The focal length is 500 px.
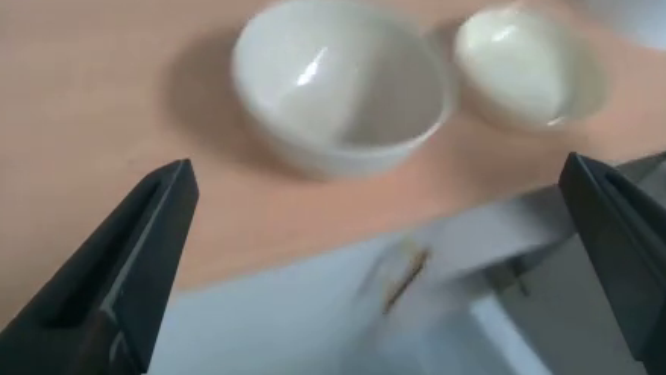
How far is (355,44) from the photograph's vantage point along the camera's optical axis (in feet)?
1.185

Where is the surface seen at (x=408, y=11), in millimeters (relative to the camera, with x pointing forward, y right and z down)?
(462, 71, -164)

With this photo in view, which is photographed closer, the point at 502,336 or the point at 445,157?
the point at 445,157

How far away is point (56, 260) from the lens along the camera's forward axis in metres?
0.293

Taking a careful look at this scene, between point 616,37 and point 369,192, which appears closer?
point 369,192

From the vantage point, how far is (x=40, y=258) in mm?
292

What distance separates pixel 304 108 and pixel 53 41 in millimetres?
190

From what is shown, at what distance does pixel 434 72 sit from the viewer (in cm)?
33.1

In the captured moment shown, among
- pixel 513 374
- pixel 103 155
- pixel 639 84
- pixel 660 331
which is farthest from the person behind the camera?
pixel 513 374

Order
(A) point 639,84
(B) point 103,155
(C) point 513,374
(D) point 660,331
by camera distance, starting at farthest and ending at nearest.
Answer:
(C) point 513,374, (A) point 639,84, (B) point 103,155, (D) point 660,331

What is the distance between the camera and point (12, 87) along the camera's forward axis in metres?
0.344

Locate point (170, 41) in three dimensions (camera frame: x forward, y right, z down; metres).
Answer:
(0.388, -0.126, -0.113)

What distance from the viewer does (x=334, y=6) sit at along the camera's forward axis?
0.346 m

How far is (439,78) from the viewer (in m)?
0.327

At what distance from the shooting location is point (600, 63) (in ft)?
1.456

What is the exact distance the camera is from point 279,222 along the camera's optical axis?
0.325 metres

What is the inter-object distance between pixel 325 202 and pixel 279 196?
0.102ft

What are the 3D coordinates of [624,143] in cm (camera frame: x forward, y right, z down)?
(43.1, 25.8, -3.9)

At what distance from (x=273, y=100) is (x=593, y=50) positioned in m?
0.344

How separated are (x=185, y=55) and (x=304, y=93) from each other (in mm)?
100

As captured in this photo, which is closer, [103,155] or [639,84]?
[103,155]

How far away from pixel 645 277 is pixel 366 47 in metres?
0.298

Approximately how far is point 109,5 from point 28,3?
56 millimetres
